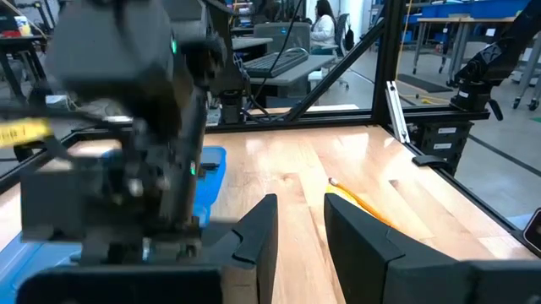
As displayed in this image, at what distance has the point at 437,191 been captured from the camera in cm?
39.8

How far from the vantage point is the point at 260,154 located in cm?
53.0

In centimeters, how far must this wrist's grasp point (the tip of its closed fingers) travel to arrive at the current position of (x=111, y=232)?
12.8

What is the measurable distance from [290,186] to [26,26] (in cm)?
433.0

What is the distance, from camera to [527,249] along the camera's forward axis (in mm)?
297

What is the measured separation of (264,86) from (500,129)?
290.0 centimetres

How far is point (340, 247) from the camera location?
8.6 centimetres

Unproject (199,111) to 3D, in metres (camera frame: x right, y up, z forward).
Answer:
(-0.066, 0.039, 0.249)

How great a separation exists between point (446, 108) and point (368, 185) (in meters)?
0.403

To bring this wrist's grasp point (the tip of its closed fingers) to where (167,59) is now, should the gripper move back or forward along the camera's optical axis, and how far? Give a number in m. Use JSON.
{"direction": "forward", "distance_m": 0.052}

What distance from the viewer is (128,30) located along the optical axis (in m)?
0.146

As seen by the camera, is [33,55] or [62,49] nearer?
[62,49]

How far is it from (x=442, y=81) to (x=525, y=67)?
2.817 ft

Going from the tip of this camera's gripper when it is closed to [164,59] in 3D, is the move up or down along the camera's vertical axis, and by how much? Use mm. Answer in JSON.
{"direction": "up", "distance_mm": 74}

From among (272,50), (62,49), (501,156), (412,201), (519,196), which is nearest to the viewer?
(62,49)

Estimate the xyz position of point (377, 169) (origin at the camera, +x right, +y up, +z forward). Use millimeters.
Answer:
(178, -24, 464)

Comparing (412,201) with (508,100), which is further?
(508,100)

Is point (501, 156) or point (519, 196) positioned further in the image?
point (501, 156)

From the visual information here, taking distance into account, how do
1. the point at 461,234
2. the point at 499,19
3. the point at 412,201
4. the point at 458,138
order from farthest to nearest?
the point at 499,19, the point at 458,138, the point at 412,201, the point at 461,234

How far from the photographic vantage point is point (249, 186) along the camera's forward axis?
43.2 cm

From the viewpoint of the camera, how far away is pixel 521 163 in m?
2.050

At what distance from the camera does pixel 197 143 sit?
23.7 cm

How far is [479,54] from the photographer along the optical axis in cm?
59.2

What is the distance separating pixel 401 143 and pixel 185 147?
1.530 ft

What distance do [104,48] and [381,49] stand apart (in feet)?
1.838

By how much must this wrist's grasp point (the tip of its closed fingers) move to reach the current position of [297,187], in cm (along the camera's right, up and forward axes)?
(2.9, -3.0, 31.6)

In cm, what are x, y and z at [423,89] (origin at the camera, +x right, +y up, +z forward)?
(195.6, 85.6, 351.8)
